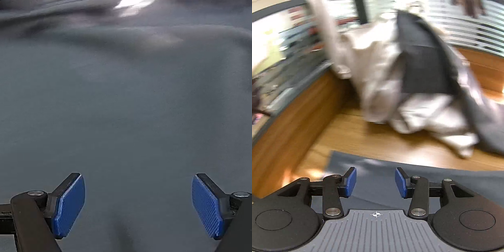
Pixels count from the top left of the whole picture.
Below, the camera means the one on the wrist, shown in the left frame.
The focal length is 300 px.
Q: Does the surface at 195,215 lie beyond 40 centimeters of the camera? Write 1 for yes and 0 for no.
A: 0
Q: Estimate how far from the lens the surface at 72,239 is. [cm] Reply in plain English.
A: The surface at 72,239 lies at roughly 19.0 centimeters from the camera.
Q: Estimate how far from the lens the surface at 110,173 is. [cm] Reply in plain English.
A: The surface at 110,173 sits 21.2 centimeters from the camera.
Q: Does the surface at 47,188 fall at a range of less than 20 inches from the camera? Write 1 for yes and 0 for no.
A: 1
